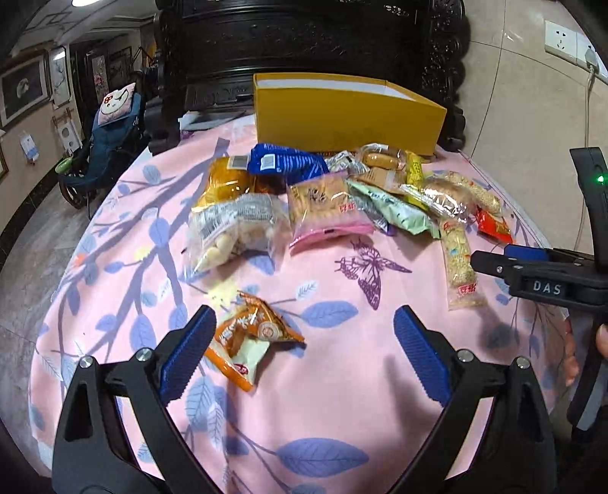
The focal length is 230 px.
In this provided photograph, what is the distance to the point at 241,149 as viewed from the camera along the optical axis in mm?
378

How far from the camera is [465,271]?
0.188m

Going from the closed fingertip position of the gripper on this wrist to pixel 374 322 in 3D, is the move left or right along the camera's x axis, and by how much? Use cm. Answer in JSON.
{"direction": "right", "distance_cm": 5.7}

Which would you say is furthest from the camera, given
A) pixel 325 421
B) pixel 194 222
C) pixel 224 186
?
pixel 224 186

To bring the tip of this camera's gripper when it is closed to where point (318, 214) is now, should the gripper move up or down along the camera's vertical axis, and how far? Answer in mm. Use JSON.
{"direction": "up", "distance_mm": 61}

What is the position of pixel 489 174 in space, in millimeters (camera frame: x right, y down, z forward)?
(448, -162, 415)

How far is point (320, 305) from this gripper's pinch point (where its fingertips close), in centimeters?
5.8

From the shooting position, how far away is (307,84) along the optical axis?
1.436ft

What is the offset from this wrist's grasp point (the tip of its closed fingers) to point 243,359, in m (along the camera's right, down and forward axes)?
(-0.038, 0.041, 0.001)

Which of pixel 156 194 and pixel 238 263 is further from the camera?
pixel 156 194

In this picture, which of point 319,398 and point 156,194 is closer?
point 319,398

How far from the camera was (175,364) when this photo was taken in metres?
0.067

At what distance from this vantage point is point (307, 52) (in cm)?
42.5

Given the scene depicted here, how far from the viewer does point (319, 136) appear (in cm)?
31.9

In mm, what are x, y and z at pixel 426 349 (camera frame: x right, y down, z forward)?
(48, 43, 76)

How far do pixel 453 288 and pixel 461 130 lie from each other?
0.457 meters

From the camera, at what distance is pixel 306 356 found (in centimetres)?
15.3

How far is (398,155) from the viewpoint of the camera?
290mm

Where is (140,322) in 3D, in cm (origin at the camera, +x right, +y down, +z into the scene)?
(-14.1, 7.0, 15.7)

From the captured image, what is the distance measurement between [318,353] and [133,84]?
89.40 inches

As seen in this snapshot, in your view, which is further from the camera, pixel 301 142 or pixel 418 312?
pixel 301 142

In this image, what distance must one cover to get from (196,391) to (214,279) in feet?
0.326

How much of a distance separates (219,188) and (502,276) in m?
0.278

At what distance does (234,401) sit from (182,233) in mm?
181

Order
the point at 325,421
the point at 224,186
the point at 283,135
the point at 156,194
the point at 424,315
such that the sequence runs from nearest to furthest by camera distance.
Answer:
the point at 325,421 → the point at 424,315 → the point at 224,186 → the point at 156,194 → the point at 283,135

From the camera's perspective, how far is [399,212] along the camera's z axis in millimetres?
212

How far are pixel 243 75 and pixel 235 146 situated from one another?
230mm
